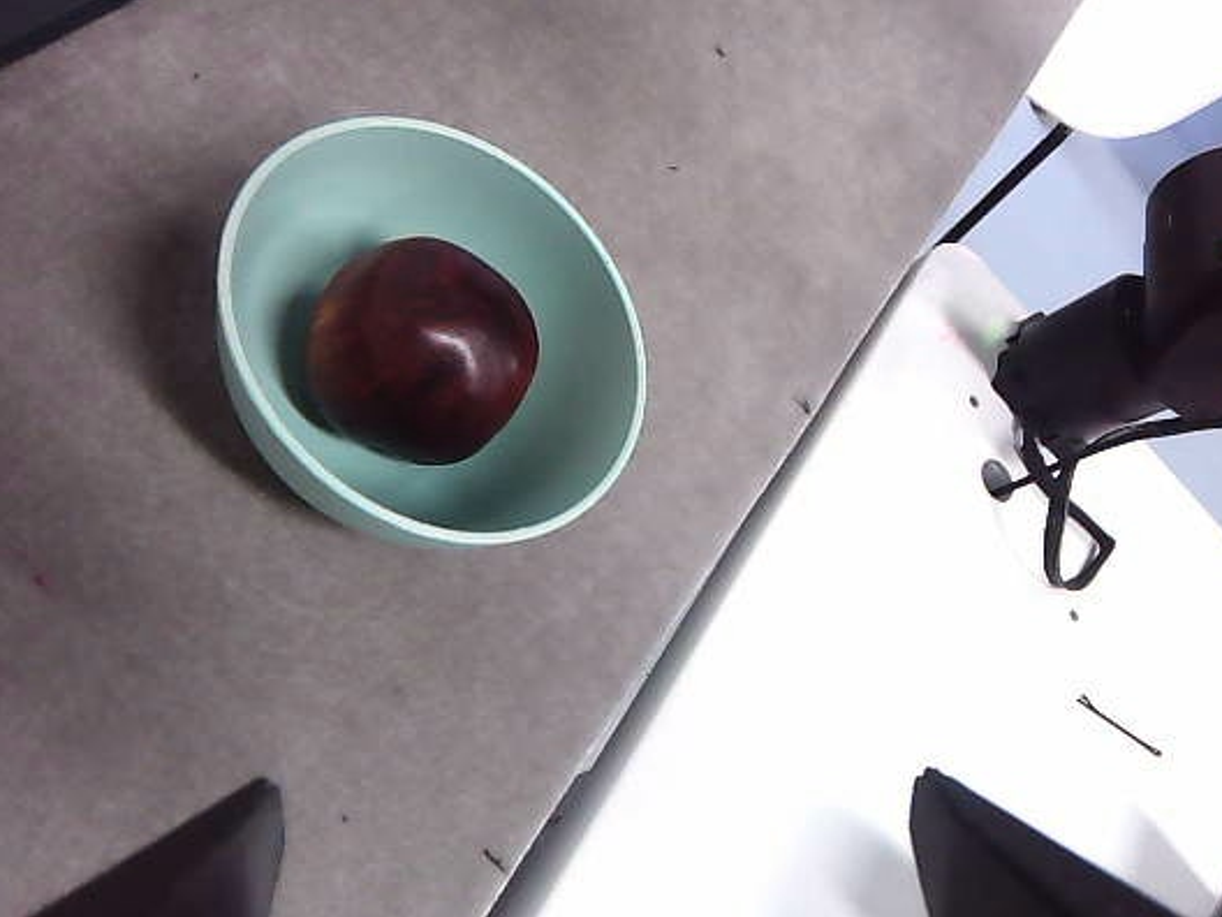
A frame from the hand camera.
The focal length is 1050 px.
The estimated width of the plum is 2.3 inches.
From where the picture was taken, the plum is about 10.7 inches away.
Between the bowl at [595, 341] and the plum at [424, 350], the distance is 2.6 inches.
